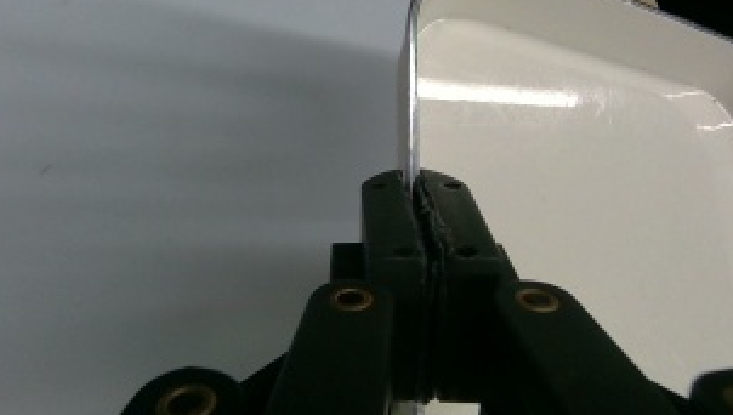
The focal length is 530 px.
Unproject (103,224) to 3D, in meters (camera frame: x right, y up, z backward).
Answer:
(-0.089, -0.006, -0.178)

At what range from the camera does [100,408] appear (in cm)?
16.1

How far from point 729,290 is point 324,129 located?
163mm

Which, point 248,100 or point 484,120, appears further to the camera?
point 248,100

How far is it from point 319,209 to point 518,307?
0.527 feet

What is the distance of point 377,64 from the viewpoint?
270mm

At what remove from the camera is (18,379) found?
0.153 m

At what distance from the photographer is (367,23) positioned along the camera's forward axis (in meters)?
0.276

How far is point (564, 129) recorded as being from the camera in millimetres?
160

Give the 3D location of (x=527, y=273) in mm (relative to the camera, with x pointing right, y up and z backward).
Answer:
(41, -17, -135)

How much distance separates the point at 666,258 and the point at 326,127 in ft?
0.477

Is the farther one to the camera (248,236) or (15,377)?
(248,236)

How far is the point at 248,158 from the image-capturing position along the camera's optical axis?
21.4 centimetres

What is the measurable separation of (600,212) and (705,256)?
39 mm

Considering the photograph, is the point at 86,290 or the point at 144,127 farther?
the point at 144,127

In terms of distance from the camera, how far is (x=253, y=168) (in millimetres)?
214

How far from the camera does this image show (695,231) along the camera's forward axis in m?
0.164
